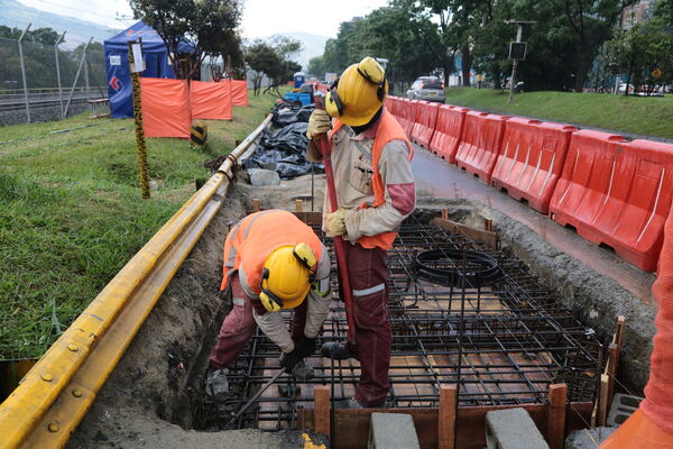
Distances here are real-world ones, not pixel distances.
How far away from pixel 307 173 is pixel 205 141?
10.3 ft

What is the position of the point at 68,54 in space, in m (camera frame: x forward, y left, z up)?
(22.58, 11.24, 7.14)

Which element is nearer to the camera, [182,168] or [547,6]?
[182,168]

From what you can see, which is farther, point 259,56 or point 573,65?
point 259,56

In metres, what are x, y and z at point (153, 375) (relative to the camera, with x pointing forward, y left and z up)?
(3.02, 1.03, -0.85)

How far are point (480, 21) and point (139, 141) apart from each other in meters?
41.2

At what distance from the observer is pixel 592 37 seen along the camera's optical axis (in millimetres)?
31562

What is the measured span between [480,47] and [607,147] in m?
33.3

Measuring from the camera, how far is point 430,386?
3.78 m

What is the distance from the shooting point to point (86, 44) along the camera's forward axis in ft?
65.8

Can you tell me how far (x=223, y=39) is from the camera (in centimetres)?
1802

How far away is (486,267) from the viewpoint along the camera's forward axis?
5094 millimetres

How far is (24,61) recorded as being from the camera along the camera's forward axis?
16500 mm

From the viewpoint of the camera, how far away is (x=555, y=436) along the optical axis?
10.1 feet

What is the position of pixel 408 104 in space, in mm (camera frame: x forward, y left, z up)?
(16562, -2229, 3681)

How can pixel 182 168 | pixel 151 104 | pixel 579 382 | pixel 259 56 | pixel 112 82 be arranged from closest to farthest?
pixel 579 382 < pixel 182 168 < pixel 151 104 < pixel 112 82 < pixel 259 56

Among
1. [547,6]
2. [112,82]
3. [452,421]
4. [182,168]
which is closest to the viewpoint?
[452,421]

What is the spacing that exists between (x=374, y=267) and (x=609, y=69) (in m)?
28.5

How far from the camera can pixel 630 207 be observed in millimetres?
5055

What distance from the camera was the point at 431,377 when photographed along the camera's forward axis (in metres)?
3.80

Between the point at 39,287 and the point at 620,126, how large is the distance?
2064 centimetres

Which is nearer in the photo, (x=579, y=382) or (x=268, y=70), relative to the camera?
(x=579, y=382)

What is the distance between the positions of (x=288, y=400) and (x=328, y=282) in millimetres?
751
